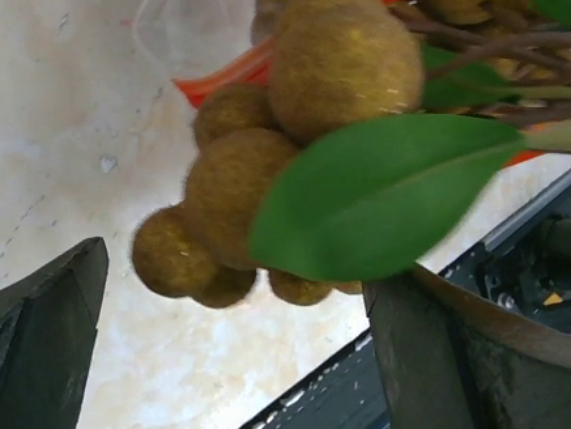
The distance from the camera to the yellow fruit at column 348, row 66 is 8.7 cm.
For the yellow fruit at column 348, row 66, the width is 2.9 cm.
